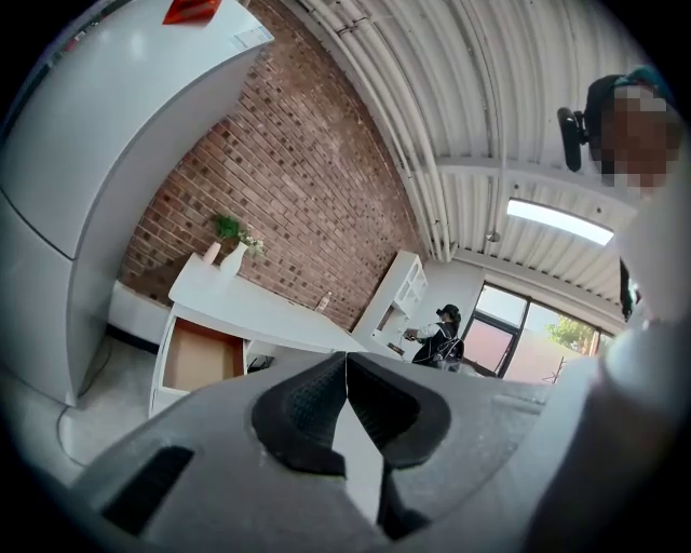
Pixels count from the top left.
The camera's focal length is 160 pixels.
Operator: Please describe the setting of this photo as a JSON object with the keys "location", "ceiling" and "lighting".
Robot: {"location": "indoor room", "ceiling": "white, corrugated, with exposed pipes", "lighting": "a rectangular ceiling light and daylight from windows"}
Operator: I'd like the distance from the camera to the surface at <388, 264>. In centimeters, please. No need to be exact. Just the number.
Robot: 218
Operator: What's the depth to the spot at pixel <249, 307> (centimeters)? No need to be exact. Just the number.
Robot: 68
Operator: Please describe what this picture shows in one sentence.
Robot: A tilted, wide-angle view past a gripper shows a room with a brick wall, a white cabinet with an open drawer and vases on top, a large pale appliance resembling a refrigerator, and two people, one nearby at the right and one in the background.
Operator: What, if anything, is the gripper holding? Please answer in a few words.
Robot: Nothing; it appears empty.
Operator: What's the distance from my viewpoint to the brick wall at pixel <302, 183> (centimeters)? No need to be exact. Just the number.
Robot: 108
